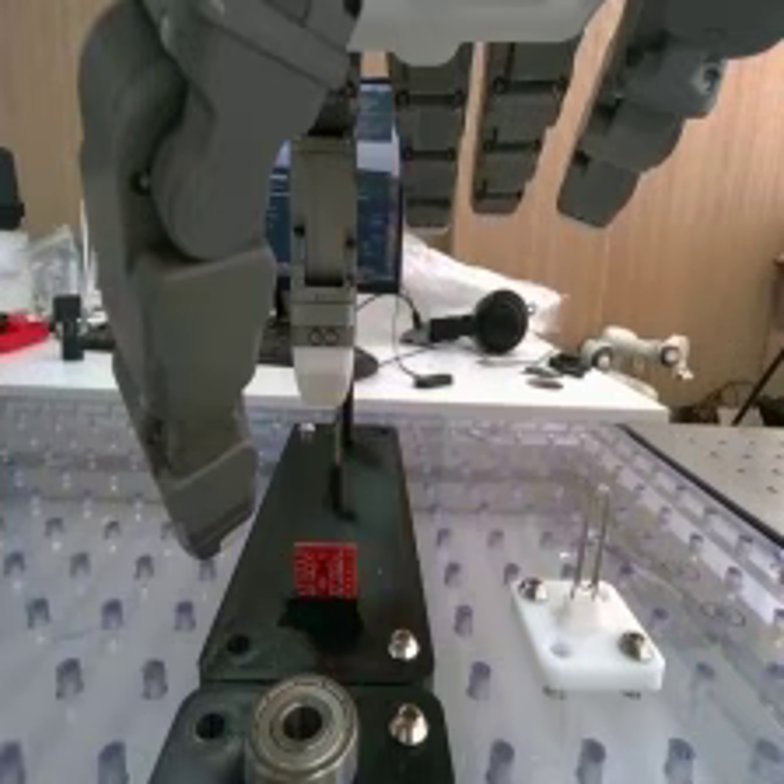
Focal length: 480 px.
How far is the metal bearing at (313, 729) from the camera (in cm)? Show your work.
True span ≈ 2.2 cm
Edge pixels: (250, 729), (358, 729)
Span in pixels = 358 - 250 = 108 px
Depth = focal length × true span / span in pixels = 480 × 2.2 / 108 = 9.8 cm
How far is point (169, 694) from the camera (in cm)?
13.8
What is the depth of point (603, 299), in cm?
268.2
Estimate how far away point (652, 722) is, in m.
0.138
